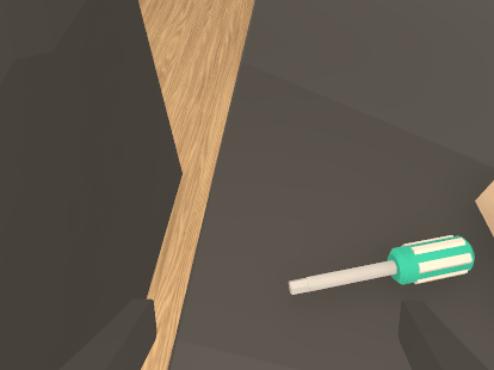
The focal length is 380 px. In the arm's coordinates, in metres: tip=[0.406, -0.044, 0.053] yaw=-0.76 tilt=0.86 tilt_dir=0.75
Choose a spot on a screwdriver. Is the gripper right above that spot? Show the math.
Screwdriver: at (402, 265)
Going straight down, the gripper lands at: (267, 364)
Offset right in the picture ≈ 0.073 m
Offset up in the picture ≈ 0.049 m
Picture right, in the arm's axes = (cos(yaw), sin(yaw)) = (cos(-0.76), sin(-0.76)) = (0.725, -0.689)
Picture up, in the arm's axes = (-sin(yaw), cos(yaw)) = (0.689, 0.725)
Move = offset right * picture right + offset up * picture up = 0.073 * (0.725, -0.689) + 0.049 * (0.689, 0.725) = (0.087, -0.015) m
Target = tip + move = (0.406, -0.044) + (0.087, -0.015) = (0.493, -0.059) m
Distance to move = sqrt(0.087^2 + (-0.015)^2) = 0.088 m
Lined up (within 0.02 m)? 0.088 >= 0.02, so no
